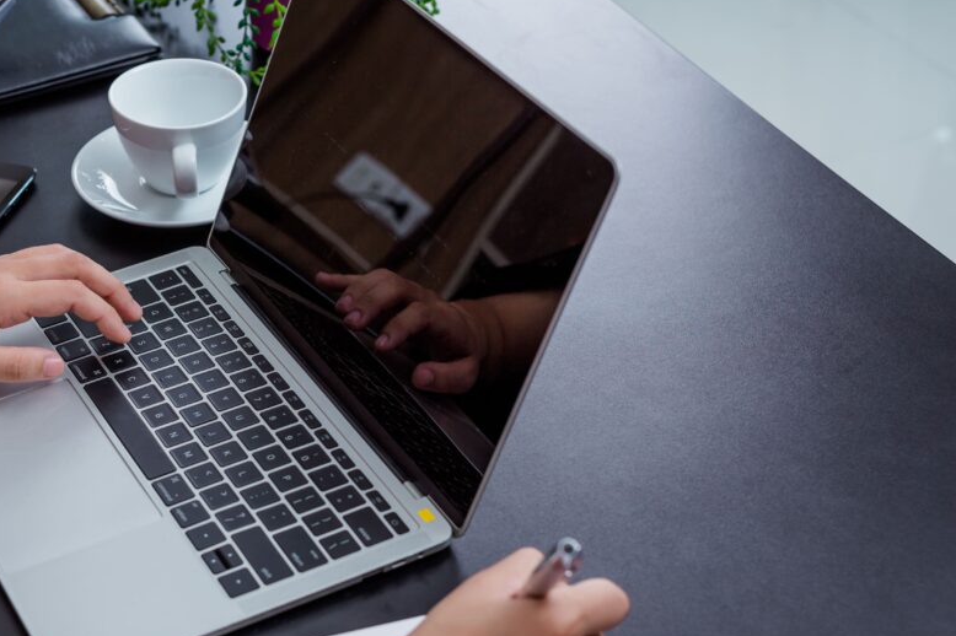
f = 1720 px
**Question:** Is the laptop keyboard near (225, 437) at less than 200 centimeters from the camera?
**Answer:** Yes.

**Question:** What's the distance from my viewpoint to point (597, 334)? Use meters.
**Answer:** 1.050

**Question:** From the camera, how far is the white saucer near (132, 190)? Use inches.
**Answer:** 44.1

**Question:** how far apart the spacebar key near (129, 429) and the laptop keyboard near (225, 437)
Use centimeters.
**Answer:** 5.4

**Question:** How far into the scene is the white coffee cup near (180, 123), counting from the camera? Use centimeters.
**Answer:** 114.2

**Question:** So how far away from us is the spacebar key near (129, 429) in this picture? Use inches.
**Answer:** 38.1

